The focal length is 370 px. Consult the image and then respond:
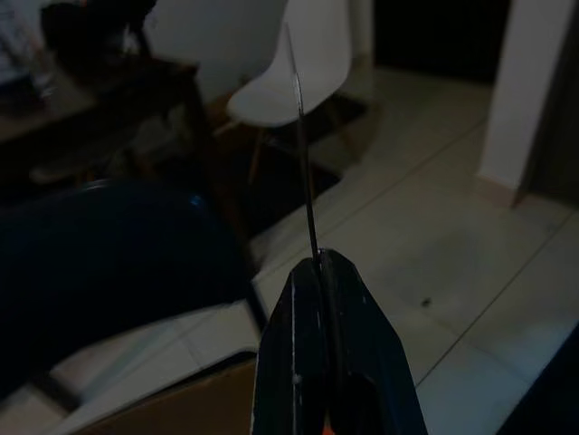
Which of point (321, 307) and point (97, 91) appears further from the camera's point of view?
point (97, 91)

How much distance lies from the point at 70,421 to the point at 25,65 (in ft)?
2.878

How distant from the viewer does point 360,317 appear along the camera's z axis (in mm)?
76

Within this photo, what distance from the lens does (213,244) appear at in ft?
1.357

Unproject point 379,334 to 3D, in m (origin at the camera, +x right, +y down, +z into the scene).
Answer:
(0.018, 0.025, 0.075)

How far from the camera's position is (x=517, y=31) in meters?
0.995

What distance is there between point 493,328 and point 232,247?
797 mm

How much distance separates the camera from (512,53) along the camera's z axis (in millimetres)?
1027

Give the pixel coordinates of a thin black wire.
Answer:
(304, 154)

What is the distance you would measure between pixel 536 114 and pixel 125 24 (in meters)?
1.237

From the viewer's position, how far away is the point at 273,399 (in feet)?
0.211

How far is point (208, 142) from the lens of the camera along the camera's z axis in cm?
91.4

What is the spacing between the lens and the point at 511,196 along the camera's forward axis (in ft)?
3.977

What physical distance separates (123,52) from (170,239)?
828 millimetres

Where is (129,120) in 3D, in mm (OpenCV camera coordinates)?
(-355, -204, 804)

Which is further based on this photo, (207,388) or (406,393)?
(207,388)

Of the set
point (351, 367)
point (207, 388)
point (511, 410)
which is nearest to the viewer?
point (351, 367)

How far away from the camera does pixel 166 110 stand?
0.834 m
